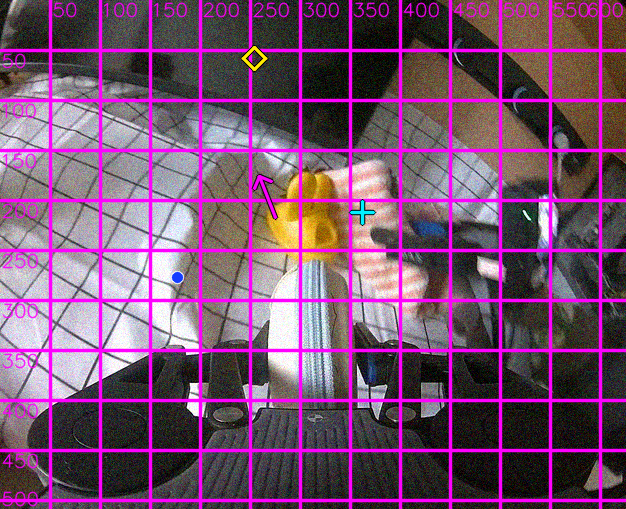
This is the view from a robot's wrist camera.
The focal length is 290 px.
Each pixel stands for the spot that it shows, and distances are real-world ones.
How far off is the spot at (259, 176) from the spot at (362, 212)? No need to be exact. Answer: 6 in
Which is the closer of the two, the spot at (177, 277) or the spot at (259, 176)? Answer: the spot at (177, 277)
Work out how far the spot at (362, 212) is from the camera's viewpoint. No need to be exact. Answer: 13 in
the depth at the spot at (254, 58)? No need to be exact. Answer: 12 in
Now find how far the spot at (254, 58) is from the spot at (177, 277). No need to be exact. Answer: 11 in
